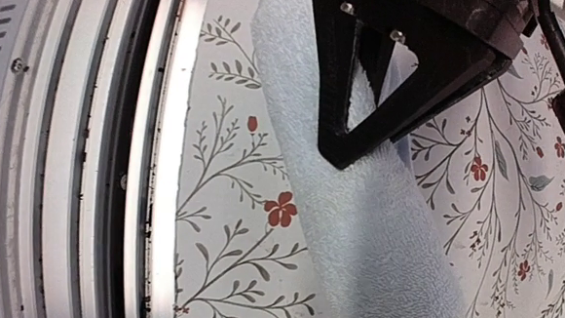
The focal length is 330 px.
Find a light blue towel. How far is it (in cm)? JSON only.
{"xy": [390, 284], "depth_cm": 12.9}
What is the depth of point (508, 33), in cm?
7.6
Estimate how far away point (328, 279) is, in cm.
13.9
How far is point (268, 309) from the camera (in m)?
0.18
